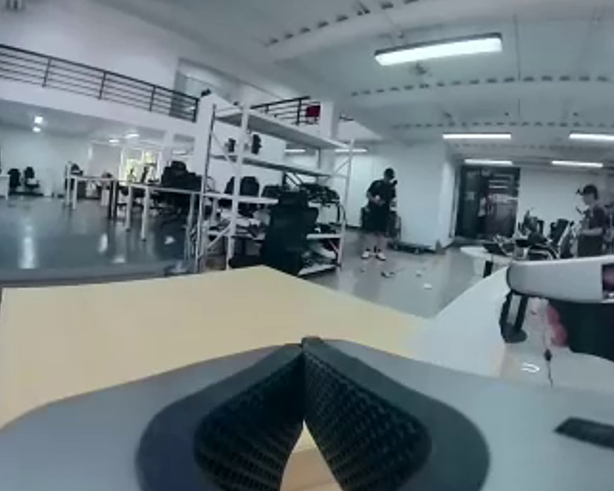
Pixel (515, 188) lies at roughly 4.78 m from the camera.
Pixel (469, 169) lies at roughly 5.06 m from the camera.
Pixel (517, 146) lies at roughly 4.53 m from the camera.
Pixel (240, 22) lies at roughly 2.25 m from the camera.
